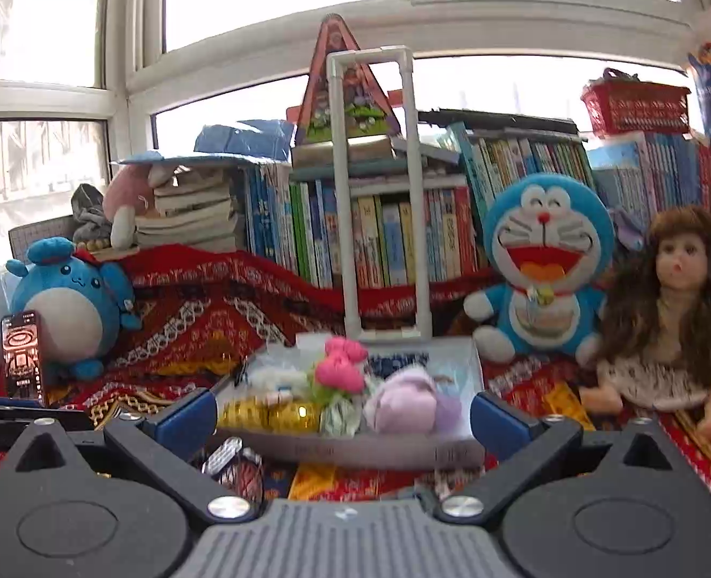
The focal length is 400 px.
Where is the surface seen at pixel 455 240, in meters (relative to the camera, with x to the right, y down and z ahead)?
(0.153, -0.075, 0.600)

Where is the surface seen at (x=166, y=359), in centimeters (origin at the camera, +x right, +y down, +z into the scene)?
(-31.2, 11.6, 60.5)

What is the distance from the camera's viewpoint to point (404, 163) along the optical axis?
1.907 ft

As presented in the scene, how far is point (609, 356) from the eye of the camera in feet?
1.23

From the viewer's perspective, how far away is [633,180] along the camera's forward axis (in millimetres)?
508

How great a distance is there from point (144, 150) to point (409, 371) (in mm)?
847

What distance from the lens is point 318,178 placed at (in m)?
0.60

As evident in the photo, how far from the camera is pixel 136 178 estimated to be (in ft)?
2.00

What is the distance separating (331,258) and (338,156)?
0.16 m

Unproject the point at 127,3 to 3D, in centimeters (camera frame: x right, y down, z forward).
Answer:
(-58.3, -74.3, 70.9)

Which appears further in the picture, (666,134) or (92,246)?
(92,246)

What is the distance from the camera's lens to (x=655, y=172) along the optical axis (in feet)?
1.68

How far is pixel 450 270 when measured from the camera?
0.60 m

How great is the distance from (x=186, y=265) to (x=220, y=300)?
0.08m

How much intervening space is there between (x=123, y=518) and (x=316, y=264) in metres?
0.60

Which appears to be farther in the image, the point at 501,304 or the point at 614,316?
the point at 501,304

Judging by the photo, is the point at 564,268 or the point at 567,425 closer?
the point at 567,425

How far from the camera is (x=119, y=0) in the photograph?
69.7cm

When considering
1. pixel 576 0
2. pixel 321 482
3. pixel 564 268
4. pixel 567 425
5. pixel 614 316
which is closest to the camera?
pixel 567 425

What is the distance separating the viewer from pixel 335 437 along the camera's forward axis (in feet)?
1.08

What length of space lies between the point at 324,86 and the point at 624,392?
630 millimetres

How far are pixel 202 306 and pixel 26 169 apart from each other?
473 mm

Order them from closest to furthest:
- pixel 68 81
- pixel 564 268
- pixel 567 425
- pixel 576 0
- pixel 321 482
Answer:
pixel 567 425 → pixel 321 482 → pixel 564 268 → pixel 576 0 → pixel 68 81
